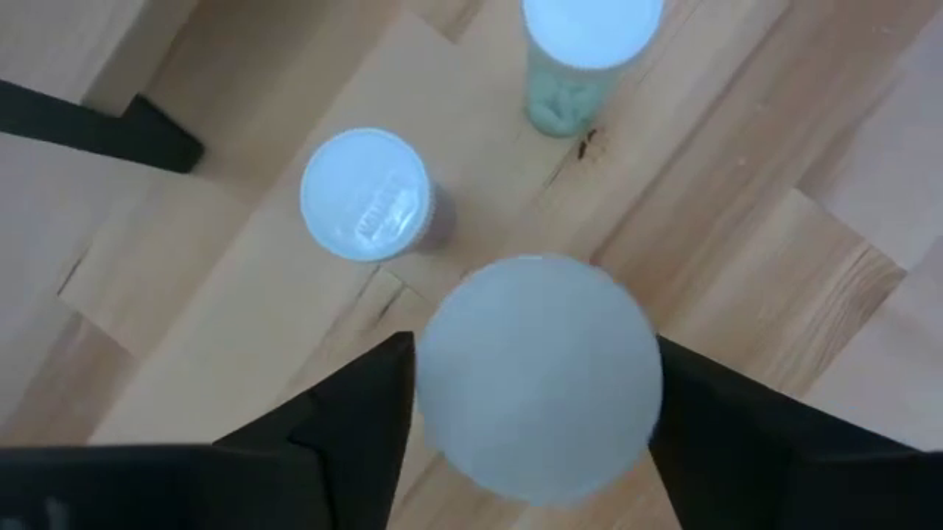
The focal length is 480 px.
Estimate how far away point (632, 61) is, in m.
0.089
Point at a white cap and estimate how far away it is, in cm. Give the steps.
Location: (369, 205)
Edges: (338, 134), (391, 257)
Apparent span = √((391 - 338)² + (257 - 134)²) = 134 px
Real span ≈ 2.5 cm
Depth = focal length × real span / apparent span = 480 × 2.5 / 134 = 9.0 cm
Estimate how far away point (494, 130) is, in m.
0.148
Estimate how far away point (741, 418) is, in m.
0.066
